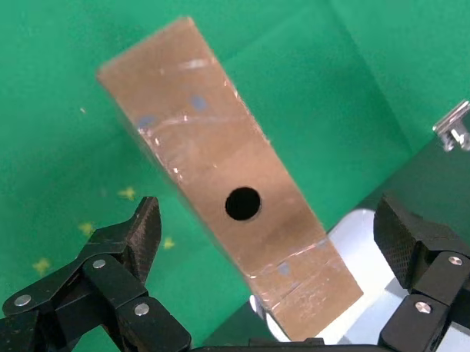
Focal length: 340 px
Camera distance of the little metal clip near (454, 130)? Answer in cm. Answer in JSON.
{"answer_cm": 50.9}
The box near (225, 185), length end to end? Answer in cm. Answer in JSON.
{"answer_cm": 17.2}
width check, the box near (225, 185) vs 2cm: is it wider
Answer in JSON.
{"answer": true}
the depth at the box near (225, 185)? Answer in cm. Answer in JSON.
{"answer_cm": 16.2}
